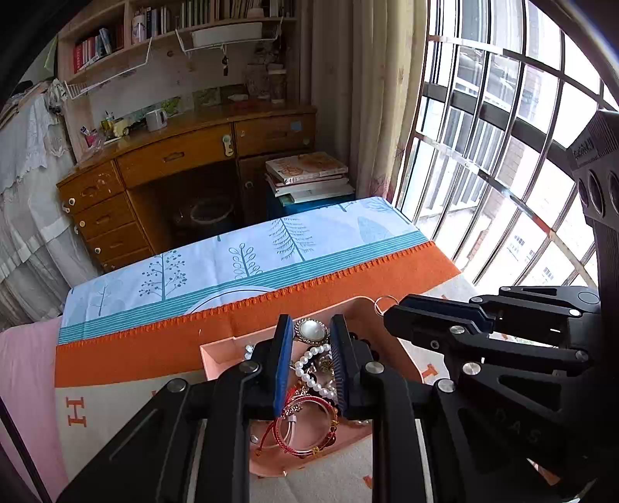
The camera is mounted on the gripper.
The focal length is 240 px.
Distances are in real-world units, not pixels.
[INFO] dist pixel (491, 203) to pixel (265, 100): 110.3 cm
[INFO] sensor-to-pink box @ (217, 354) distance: 20.9 cm
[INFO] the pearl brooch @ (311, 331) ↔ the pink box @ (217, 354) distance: 13.3 cm
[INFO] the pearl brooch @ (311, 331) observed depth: 12.6 cm
